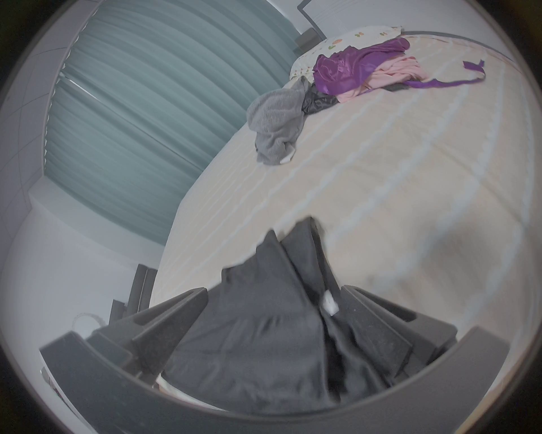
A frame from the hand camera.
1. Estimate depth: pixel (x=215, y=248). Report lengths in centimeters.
Roughly 35.3 cm.
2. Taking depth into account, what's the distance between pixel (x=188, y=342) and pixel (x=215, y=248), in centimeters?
Roughly 24.5 cm.
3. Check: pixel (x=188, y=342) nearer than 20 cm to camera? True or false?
False.
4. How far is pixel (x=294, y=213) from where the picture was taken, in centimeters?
Roughly 22.8 cm.
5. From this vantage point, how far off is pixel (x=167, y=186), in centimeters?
Roughly 151.1 cm.
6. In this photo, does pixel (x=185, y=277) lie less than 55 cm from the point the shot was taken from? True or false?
True.
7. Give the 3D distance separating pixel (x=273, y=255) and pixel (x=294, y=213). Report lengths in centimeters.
Roughly 7.2 cm.
